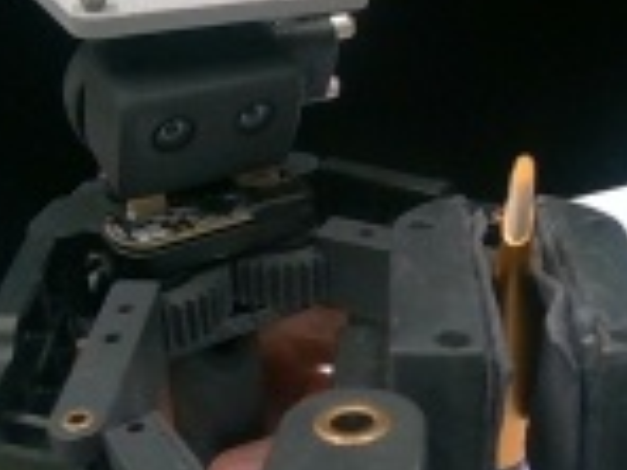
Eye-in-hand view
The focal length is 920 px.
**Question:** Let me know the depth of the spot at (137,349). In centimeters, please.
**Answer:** 17.7cm

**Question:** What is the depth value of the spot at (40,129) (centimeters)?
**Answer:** 112.1cm

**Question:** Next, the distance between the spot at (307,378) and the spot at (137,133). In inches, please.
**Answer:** 3.0in

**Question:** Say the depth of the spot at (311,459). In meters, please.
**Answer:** 0.065m

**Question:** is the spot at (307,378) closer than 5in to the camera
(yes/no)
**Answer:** no

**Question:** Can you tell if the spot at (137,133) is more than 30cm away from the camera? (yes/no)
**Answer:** no

